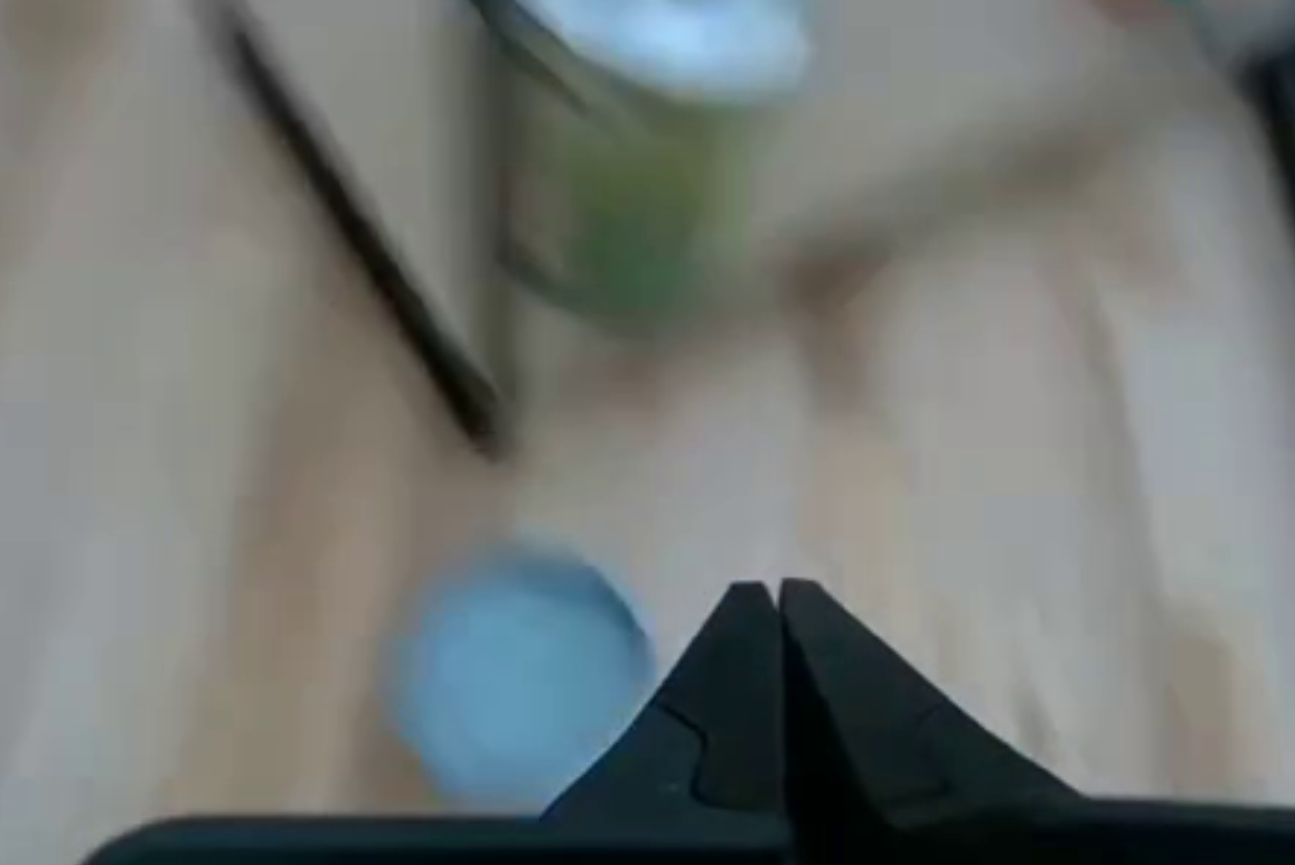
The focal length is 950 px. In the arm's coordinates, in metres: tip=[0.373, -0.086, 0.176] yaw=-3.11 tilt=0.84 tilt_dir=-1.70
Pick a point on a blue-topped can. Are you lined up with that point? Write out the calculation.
Blue-topped can: at (517, 664)
Spot straight below the gripper: (596, 811)
Offset right in the picture: about -0.026 m
Offset up in the picture: about 0.028 m
Picture right, in the arm's axes = (cos(yaw), sin(yaw)) = (cos(-3.11), sin(-3.11)) = (-1.000, -0.032)
Picture up, in the arm's axes = (-sin(yaw), cos(yaw)) = (0.032, -1.000)
Move = offset right * picture right + offset up * picture up = -0.026 * (-1.000, -0.032) + 0.028 * (0.032, -1.000) = (0.027, -0.027) m
New position = tip + move = (0.373, -0.086) + (0.027, -0.027) = (0.400, -0.113) m
Distance to move = sqrt(0.027^2 + (-0.027)^2) = 0.038 m
Lined up (within 0.02 m)? 0.038 >= 0.02, so no
